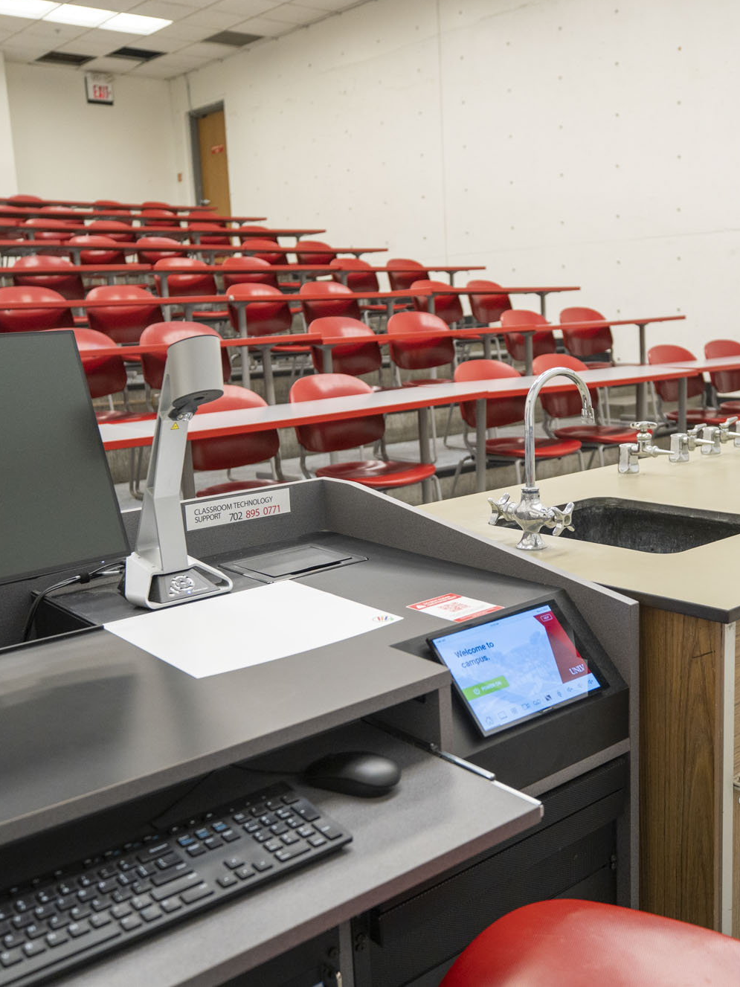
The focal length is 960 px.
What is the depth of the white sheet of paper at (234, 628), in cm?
119.1
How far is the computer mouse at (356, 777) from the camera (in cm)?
95.1
